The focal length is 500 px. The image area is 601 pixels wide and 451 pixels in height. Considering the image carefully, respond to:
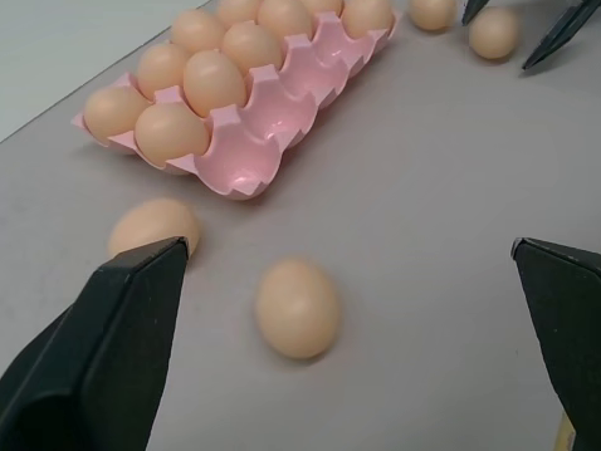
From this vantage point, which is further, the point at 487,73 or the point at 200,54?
the point at 487,73

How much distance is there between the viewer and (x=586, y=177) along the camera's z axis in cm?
28.8

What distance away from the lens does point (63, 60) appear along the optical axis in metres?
0.402

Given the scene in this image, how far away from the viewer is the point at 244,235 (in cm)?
26.9

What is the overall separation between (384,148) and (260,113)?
0.080m

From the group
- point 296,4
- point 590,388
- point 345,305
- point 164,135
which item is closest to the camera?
point 590,388

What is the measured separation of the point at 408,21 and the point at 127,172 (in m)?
0.268

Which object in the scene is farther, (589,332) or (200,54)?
(200,54)

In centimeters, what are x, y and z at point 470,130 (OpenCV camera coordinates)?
(11.1, -6.2, 32.0)

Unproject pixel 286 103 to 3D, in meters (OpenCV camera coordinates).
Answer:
(-0.009, -0.076, 0.310)

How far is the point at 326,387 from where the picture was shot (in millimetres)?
210

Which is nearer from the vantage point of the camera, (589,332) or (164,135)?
(589,332)

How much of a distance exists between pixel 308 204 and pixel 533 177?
134 mm

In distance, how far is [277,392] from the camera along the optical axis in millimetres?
210

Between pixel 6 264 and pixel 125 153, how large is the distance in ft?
0.320

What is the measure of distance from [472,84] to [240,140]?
17.7 cm

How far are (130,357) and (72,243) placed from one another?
0.226 m

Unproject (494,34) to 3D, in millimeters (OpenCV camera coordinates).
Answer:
(143, -140, 361)

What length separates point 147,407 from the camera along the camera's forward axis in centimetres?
7.8

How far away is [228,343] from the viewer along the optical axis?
226 millimetres

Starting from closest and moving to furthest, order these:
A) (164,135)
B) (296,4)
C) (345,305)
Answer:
(345,305)
(164,135)
(296,4)

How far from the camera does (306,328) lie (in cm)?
20.5

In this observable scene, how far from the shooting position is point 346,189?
0.290 metres
